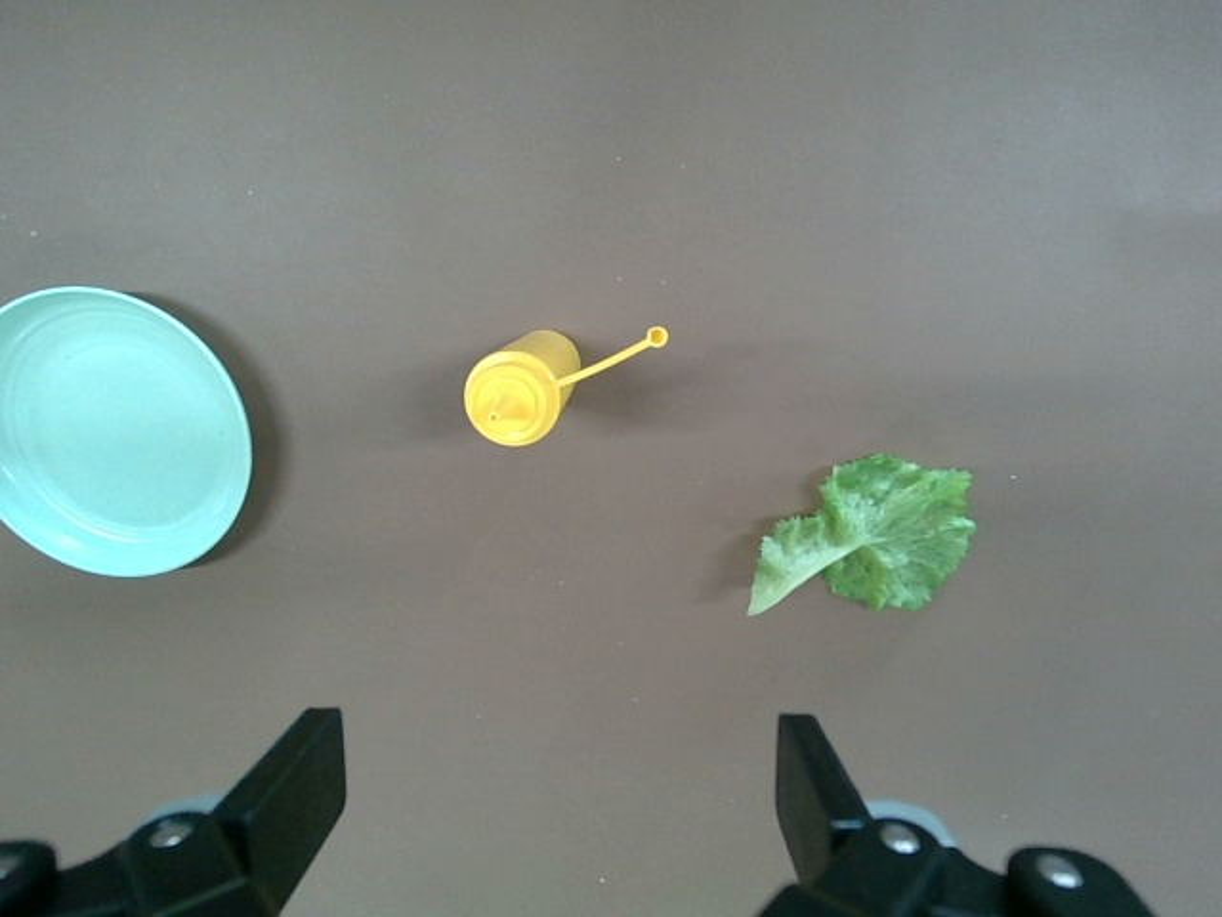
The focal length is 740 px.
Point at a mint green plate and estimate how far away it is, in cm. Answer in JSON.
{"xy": [125, 430], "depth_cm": 50.5}
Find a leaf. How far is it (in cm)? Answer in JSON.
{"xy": [884, 543], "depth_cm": 50.2}
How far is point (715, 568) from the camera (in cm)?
53.1
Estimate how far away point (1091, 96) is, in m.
0.45
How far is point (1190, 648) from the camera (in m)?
0.54
